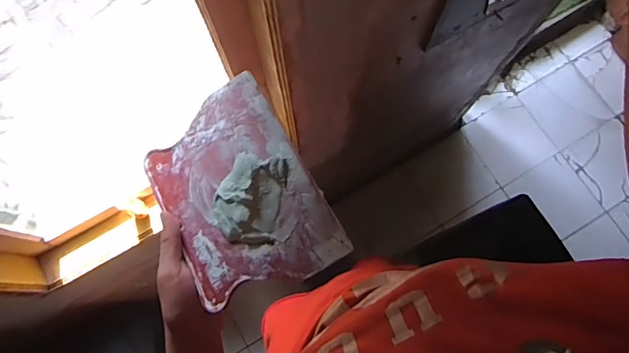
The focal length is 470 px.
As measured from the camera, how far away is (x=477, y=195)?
77.38 inches

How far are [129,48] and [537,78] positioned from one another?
5.905 feet

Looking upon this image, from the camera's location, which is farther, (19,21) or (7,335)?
(19,21)

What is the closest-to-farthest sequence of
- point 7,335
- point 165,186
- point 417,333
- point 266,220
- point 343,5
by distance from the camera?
point 417,333 < point 266,220 < point 165,186 < point 343,5 < point 7,335

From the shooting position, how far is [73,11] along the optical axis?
83.85 inches

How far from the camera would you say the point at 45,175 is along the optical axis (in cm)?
192.2

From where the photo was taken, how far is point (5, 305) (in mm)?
1170

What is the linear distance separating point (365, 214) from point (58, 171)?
1.286m

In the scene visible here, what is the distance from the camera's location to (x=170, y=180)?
18.25 inches

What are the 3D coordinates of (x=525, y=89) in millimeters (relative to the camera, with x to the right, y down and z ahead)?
(940, -390, 2082)

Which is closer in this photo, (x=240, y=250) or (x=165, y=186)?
(x=240, y=250)

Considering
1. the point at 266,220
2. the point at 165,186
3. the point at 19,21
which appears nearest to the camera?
the point at 266,220

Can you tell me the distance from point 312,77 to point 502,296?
0.526 meters

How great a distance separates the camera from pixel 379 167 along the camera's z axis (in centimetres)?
192.6

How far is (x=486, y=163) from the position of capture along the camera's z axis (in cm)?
198.7

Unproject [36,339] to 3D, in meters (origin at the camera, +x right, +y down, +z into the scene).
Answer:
(-0.733, 0.432, 1.233)

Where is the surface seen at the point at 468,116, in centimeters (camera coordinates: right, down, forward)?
(67.3, -26.1, 204.0)

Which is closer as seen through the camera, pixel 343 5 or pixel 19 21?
pixel 343 5

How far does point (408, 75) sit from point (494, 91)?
1.192 metres

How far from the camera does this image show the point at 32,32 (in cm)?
212.7

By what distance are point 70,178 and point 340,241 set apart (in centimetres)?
190.4

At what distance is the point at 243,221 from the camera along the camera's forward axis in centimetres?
41.2

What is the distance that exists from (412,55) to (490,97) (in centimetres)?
126.1
